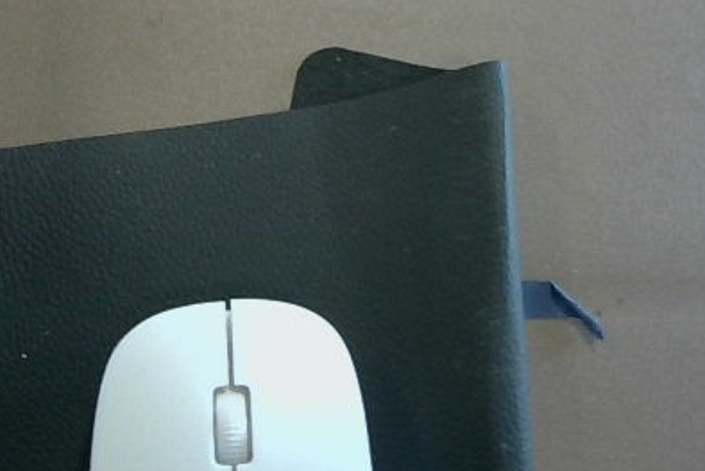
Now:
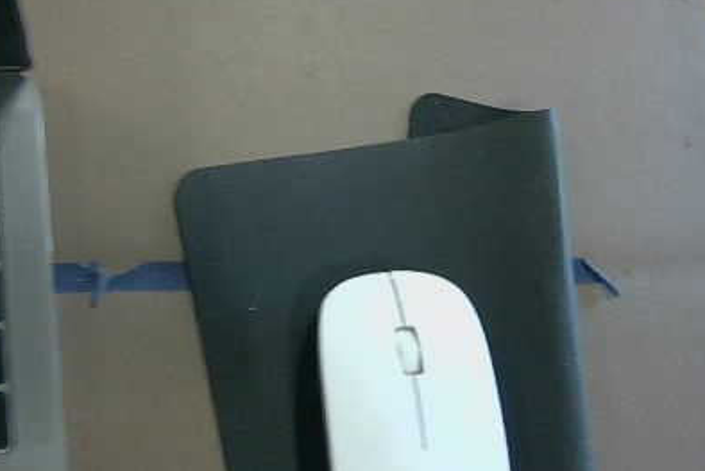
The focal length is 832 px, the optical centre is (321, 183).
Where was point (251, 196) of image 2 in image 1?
[41, 190]
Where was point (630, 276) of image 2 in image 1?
[624, 308]
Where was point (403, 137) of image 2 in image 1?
[284, 107]
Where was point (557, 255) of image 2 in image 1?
[497, 274]
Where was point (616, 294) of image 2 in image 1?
[599, 335]
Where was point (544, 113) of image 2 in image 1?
[488, 68]
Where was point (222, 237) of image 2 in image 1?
out of view
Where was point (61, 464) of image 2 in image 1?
out of view
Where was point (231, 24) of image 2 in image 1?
out of view
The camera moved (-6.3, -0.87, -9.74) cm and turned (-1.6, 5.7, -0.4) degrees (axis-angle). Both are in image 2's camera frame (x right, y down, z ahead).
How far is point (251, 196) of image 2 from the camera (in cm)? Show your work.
In image 1: (41, 190)
Lens distortion: small
Without the rotation = (41, 190) rotated by (1.6, -5.7, 0.4) degrees = (-55, 164)
Disparity in x = -55 − 251 = -306 px
Pixels from centre = -55 − 321 = -376 px
Depth = (focal length × move right − pixels from centre × move ahead) ÷ disparity = (832 × (-6.3) − (-376) × (-9.74)) ÷ (-306) = (-5241.6 − 3662.24) ÷ (-306) = -8903.84 ÷ (-306) = 29.1 cm
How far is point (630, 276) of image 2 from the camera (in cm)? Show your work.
In image 1: (624, 308)
Lens distortion: small
Without the rotation = (624, 308) rotated by (1.6, -5.7, 0.4) degrees = (532, 283)
Disparity in x = 532 − 630 = -98 px
Pixels from centre = 532 − 321 = 211 px
Depth = (focal length × move right − pixels from centre × move ahead) ÷ disparity = (832 × (-6.3) − 211 × (-9.74)) ÷ (-98) = (-5241.6 − (-2055.14)) ÷ (-98) = -3186.46 ÷ (-98) = 32.5 cm
